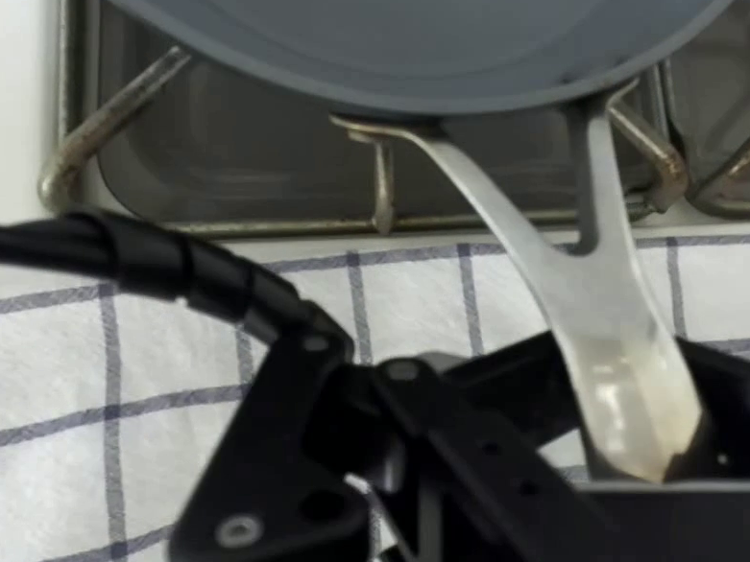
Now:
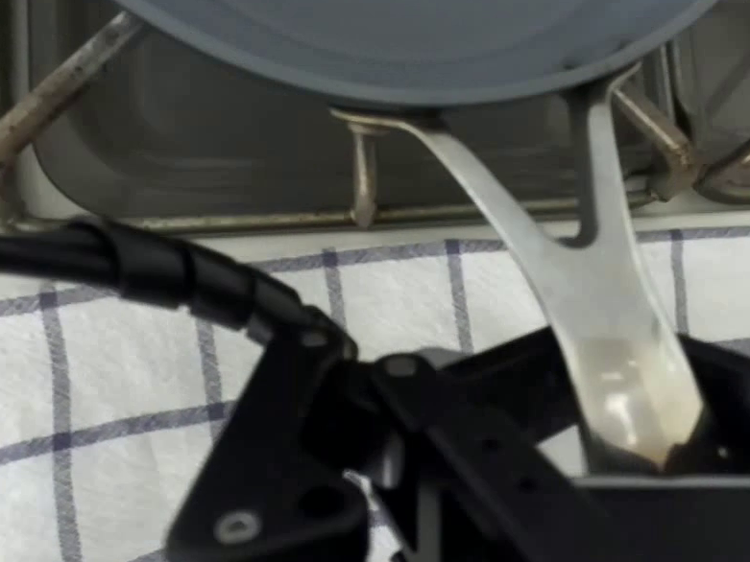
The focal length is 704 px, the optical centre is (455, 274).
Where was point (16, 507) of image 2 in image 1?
[70, 468]
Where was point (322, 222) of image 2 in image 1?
[347, 228]
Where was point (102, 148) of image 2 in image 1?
[156, 164]
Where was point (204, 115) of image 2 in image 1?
[245, 136]
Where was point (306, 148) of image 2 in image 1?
[335, 165]
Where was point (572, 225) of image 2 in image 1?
[574, 234]
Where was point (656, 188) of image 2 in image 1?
[652, 200]
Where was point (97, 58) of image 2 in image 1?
[158, 78]
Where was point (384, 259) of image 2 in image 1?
[402, 260]
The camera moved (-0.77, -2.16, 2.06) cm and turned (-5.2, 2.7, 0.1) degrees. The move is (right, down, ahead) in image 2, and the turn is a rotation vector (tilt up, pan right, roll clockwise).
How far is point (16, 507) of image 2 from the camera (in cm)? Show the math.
In image 1: (70, 468)
Lens distortion: small
Without the rotation = (70, 468) rotated by (5.2, -2.7, -0.1) degrees = (35, 406)
Shift in y = 406 − 507 = -101 px
Pixels from centre = 406 − 274 = 132 px
Depth = (focal length × move down − pixels from centre × move ahead) ÷ shift = (704 × (-2.16) − 132 × 2.06) ÷ (-101) = (-1520.64 − 271.92) ÷ (-101) = -1792.56 ÷ (-101) = 17.7 cm
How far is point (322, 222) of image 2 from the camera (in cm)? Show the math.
In image 1: (347, 228)
Lens distortion: small
Without the rotation = (347, 228) rotated by (5.2, -2.7, -0.1) degrees = (311, 163)
Shift in y = 163 − 222 = -59 px
Pixels from centre = 163 − 274 = -111 px
Depth = (focal length × move down − pixels from centre × move ahead) ÷ shift = (704 × (-2.16) − (-111) × 2.06) ÷ (-59) = (-1520.64 − (-228.66)) ÷ (-59) = -1291.98 ÷ (-59) = 21.9 cm
